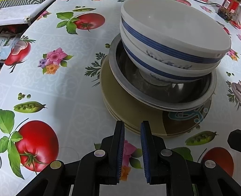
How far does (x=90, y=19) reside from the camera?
0.269 m

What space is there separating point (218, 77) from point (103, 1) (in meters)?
0.331

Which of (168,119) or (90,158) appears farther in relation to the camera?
(168,119)

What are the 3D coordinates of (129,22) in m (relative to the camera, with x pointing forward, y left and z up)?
(0.095, -0.005, 0.055)

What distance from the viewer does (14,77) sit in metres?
0.192

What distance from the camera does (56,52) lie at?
0.724 ft

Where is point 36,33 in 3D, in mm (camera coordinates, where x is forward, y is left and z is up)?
(241, 181, 132)

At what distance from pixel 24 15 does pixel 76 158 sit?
0.394 meters

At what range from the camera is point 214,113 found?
7.41 inches

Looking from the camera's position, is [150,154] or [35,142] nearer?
[150,154]

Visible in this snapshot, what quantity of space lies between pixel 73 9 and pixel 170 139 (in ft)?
1.138

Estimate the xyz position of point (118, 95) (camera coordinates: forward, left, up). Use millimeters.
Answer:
(157, 2, 3)

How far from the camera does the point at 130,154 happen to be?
159 millimetres

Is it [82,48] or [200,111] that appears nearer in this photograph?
[200,111]

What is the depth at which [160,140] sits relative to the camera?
0.093 meters

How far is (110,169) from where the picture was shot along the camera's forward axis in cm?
7.3

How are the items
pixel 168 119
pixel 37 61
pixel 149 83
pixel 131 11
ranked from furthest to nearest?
1. pixel 37 61
2. pixel 149 83
3. pixel 168 119
4. pixel 131 11

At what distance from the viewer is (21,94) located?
181mm

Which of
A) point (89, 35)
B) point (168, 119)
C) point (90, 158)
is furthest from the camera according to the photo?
point (89, 35)

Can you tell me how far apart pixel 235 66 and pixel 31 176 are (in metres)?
0.426

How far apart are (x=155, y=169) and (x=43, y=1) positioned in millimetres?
498

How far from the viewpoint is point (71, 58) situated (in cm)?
21.6

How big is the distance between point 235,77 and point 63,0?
477 mm
